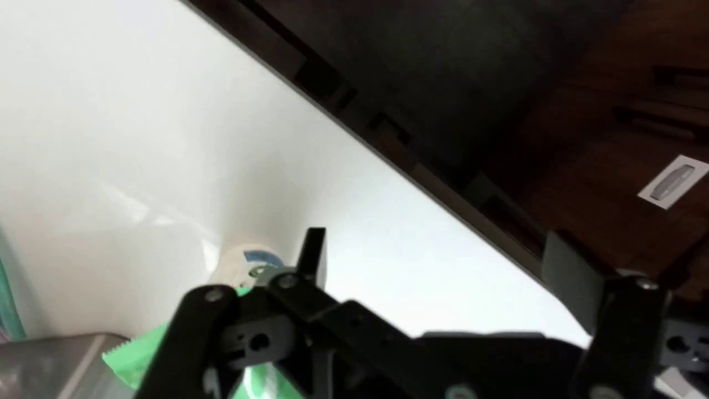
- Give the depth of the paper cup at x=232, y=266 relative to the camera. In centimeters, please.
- 30.8 centimeters
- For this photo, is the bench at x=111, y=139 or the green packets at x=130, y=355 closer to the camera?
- The green packets
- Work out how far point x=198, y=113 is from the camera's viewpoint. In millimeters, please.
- 302 millimeters
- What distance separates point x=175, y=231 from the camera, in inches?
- 13.2 inches
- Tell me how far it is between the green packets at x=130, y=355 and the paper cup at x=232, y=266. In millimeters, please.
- 102 millimeters
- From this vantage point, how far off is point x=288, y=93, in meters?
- 0.305 meters
